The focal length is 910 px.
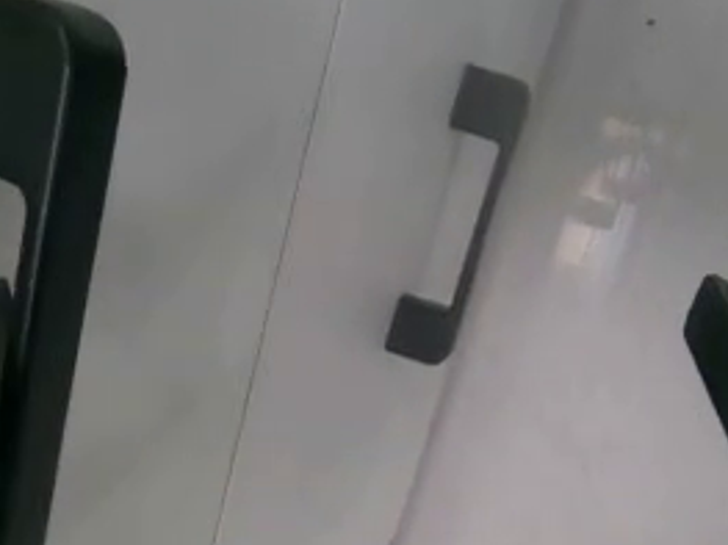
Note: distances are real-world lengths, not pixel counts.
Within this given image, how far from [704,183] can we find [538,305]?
0.355 feet

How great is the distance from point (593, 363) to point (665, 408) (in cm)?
4.5

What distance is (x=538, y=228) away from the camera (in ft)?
1.731

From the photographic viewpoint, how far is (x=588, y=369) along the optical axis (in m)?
0.522

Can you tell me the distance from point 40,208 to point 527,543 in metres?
0.490

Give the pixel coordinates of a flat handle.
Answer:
(23, 344)

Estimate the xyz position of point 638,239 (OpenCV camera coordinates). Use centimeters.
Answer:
(14.7, -1.7, 50.7)

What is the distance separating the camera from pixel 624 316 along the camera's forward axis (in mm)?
513

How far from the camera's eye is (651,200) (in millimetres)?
502

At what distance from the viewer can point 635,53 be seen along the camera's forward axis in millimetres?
499

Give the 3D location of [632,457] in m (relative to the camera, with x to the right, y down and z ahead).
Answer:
(0.151, 0.106, 0.517)

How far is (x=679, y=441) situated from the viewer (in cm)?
50.7

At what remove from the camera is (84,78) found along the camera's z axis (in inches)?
4.25

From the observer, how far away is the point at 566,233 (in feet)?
1.710
